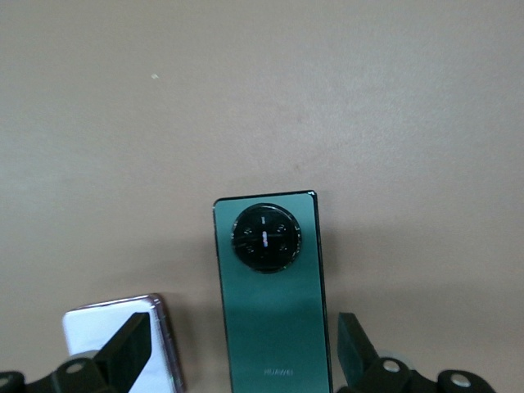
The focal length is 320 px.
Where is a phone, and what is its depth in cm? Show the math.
Pixel: (266, 233)
Edge pixels: (222, 299), (323, 291)
Apparent size = sqrt((323 - 222)^2 + (299 - 291)^2) = 101 px
True size: about 6.9 cm
Distance = focal length * true size / apparent size = 320 * 6.9 / 101 = 21.9 cm
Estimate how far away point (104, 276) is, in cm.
23.8
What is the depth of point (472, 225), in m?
0.205
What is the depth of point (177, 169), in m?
0.227
